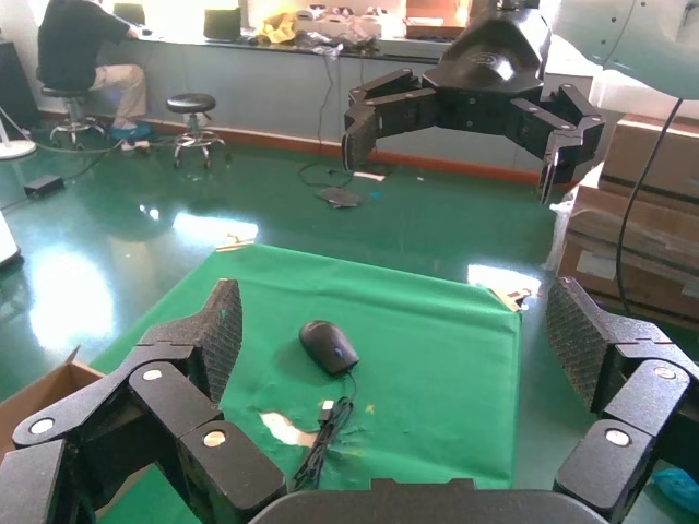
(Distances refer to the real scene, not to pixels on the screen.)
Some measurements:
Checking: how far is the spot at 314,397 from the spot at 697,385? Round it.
Estimated: 0.55m.
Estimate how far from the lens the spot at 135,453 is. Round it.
That's 0.10m.
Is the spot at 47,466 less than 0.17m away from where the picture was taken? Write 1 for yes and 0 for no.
1
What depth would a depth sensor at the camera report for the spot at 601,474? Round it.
0.08m from the camera.
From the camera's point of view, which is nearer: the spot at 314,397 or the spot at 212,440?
The spot at 212,440, by the look of it.
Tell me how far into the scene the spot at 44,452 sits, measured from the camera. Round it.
Its depth is about 0.08m.
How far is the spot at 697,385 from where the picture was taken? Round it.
Its depth is about 0.10m.
